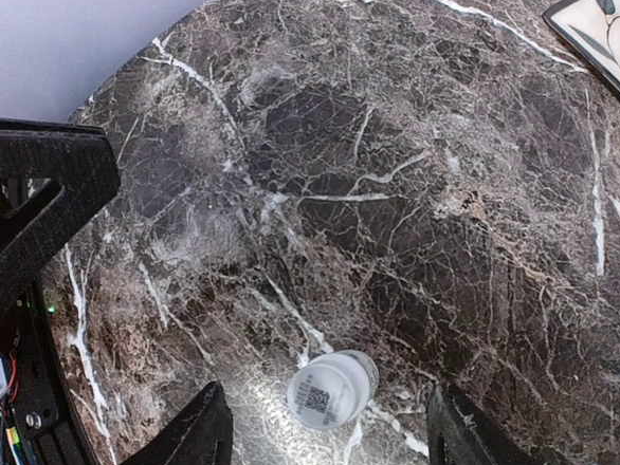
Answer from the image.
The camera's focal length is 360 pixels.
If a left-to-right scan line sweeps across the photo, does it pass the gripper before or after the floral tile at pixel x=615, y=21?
before
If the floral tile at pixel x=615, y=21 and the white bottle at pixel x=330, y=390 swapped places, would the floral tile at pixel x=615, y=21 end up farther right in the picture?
no
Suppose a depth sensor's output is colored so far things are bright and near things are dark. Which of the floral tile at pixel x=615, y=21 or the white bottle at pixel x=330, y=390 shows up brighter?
the floral tile
